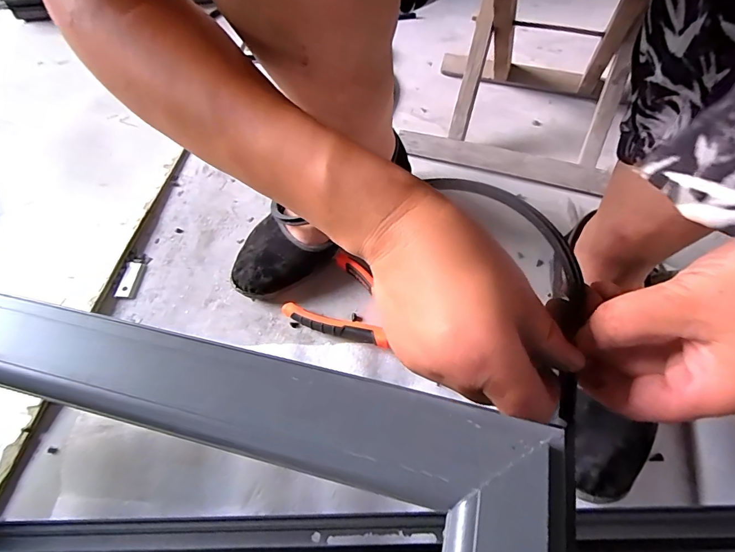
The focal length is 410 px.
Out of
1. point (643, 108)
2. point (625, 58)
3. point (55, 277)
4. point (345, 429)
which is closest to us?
point (345, 429)

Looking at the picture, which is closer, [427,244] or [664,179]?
[664,179]

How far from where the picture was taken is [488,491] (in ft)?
0.48

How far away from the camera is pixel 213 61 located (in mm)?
209

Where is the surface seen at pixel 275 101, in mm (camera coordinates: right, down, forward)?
(-47, -88, 210)

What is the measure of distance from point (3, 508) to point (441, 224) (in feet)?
1.38

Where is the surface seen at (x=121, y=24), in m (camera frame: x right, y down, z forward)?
(-0.124, -0.127, 0.209)

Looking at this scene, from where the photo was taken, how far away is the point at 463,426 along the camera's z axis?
0.526ft

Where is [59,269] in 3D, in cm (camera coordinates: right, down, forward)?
(-43.7, -0.9, 58.8)

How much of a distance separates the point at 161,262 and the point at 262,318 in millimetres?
153

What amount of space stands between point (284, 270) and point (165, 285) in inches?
5.83

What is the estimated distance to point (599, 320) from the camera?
20.7 cm

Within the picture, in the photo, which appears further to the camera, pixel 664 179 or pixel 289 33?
pixel 289 33

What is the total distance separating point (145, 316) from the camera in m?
0.45

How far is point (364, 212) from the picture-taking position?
0.20m

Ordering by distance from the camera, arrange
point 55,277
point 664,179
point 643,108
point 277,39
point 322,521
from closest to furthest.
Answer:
point 664,179
point 643,108
point 277,39
point 322,521
point 55,277

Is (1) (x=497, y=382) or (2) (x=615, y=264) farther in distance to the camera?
(2) (x=615, y=264)

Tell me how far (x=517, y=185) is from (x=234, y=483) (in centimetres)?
45.5

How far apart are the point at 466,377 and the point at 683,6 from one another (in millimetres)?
173

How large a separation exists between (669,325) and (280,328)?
0.33 meters

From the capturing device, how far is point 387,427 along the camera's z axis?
0.532ft

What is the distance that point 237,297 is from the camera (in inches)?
17.80

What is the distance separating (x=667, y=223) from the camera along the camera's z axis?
10.27 inches
